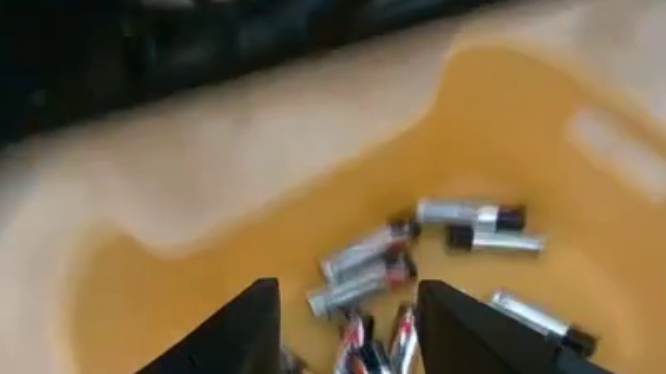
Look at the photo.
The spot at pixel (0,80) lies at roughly 8 centimeters from the camera.
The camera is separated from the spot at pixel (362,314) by 23 centimeters.
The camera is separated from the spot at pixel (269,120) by 30 centimeters.
